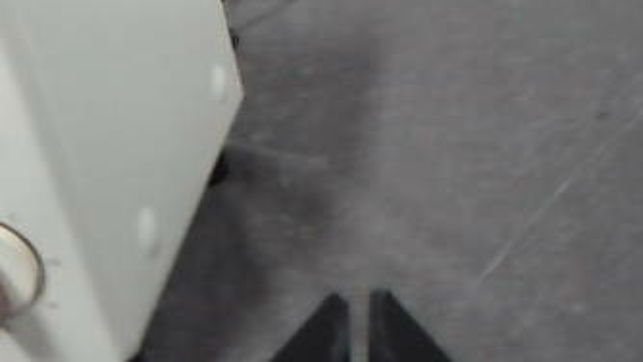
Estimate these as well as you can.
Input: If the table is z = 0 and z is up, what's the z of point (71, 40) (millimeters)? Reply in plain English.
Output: Relative to the table, the height of point (71, 40) is 134 mm.
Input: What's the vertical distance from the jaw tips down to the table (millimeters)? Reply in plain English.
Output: The fingertips are 141 mm off the table.
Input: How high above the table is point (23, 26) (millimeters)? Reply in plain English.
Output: Point (23, 26) is 148 mm above the table.
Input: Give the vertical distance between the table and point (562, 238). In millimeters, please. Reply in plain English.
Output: Relative to the table, the height of point (562, 238) is 0 mm.
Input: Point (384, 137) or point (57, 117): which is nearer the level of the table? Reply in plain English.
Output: The one that's lower is point (384, 137).
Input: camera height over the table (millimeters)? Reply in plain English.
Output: The lens's height over the table is 224 mm.
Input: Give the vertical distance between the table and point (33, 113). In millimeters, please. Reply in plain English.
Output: Measured up from the table, point (33, 113) is at 125 mm.
